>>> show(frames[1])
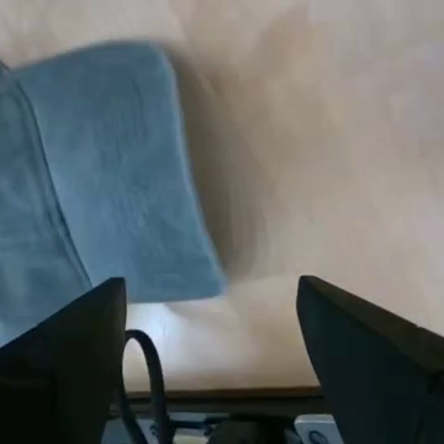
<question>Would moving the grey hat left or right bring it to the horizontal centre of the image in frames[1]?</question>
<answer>right</answer>
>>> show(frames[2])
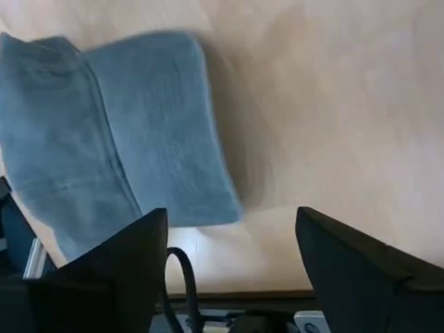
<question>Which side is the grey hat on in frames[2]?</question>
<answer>left</answer>
